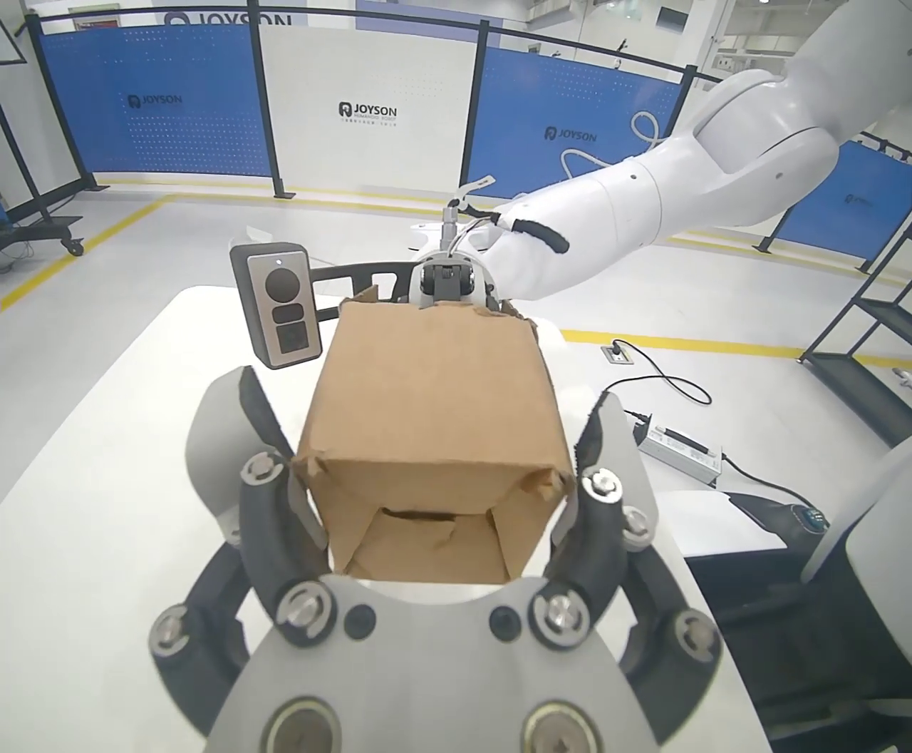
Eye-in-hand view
Query: Which object lies further away from the lens, the cardboard or the blue fence at pixel 147,98?
Result: Between the cardboard and the blue fence at pixel 147,98, the more distant from the lens is the blue fence.
Query: how long is the cardboard actually, not in the image
Result: The true length of the cardboard, not its pixel size, is 10.7 cm.
Query: Width across the cardboard, please.
Result: A grasp on the cardboard requires a jaw opening of about 7.3 cm.
